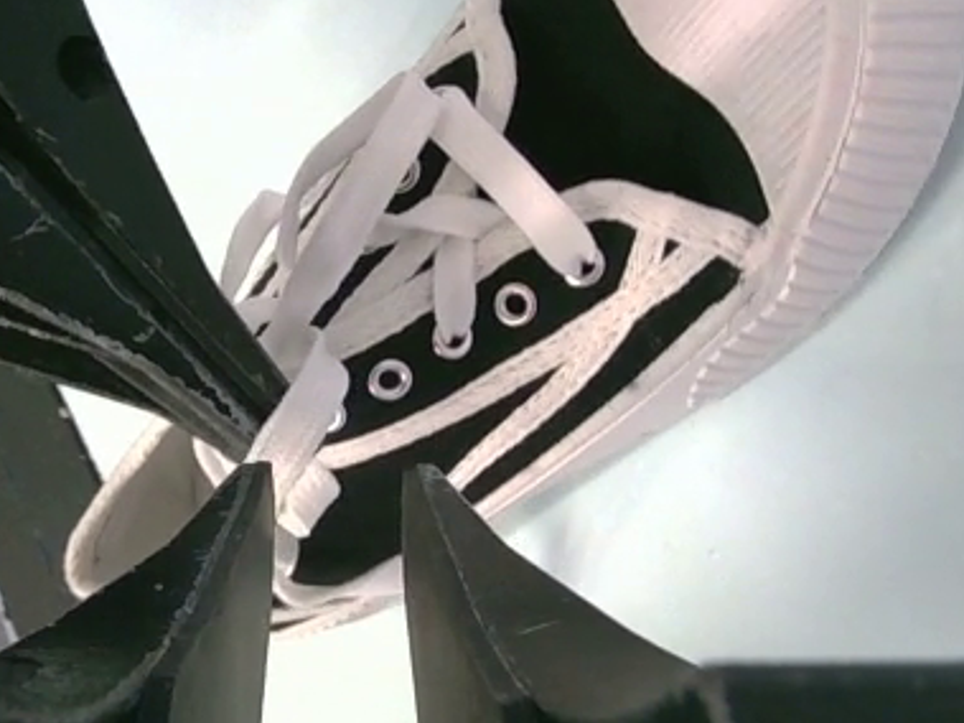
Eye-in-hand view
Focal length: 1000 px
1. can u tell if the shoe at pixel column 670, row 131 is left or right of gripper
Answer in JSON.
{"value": "right"}
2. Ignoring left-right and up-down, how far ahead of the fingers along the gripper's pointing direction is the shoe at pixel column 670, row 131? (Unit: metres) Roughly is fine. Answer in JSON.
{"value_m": 0.07}
